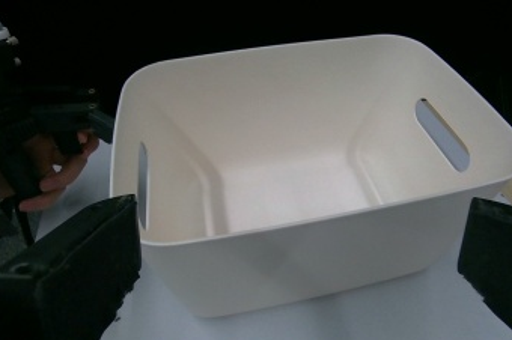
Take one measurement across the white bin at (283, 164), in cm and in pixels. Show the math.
Physical size ≈ 22.0 cm
Edges: (299, 44), (336, 291)
Size in the image = √((336 − 299)² + (291 − 44)²) = 250 px
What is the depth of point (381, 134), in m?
0.371
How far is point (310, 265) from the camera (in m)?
0.225
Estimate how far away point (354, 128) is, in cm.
38.6
